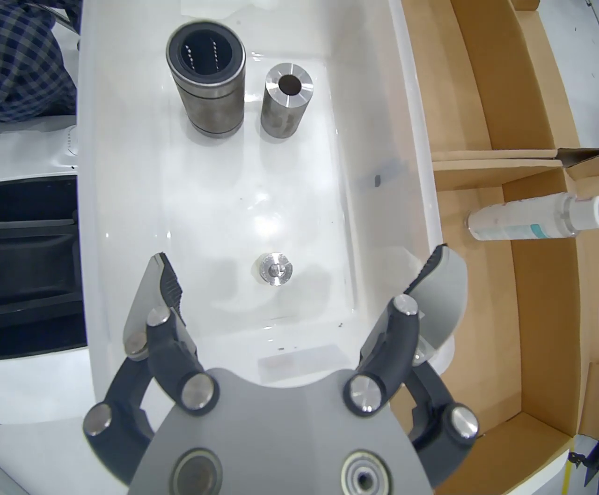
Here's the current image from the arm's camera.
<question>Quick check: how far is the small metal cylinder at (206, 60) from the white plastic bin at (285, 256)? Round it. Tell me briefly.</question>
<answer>roughly 16 cm</answer>
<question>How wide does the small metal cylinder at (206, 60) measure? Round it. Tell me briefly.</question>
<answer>Close to 5 cm.</answer>
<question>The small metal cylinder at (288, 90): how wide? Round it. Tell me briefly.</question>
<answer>I'd say 4 cm.</answer>
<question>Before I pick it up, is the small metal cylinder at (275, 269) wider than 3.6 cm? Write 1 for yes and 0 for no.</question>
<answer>0</answer>
